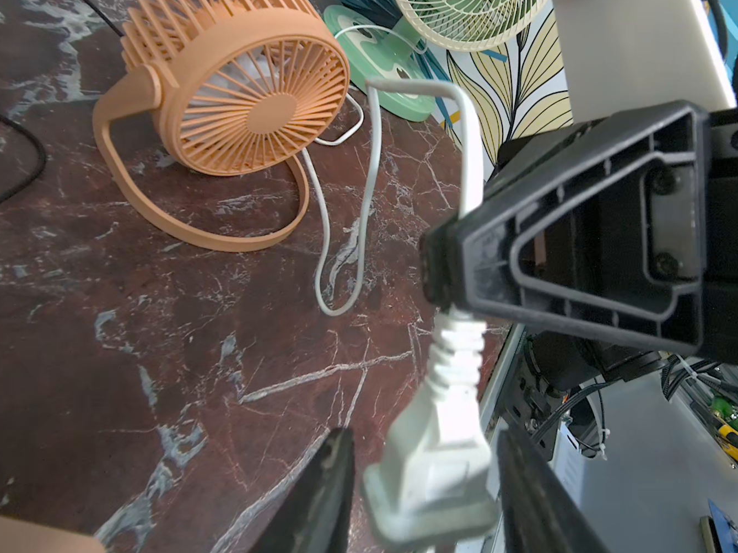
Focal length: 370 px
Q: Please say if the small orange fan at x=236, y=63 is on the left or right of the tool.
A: Left
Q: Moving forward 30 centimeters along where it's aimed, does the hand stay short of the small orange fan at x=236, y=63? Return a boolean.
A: False
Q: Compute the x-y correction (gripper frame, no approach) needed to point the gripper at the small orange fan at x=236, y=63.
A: Left: 10.4 centimeters and up: 7.3 centimeters
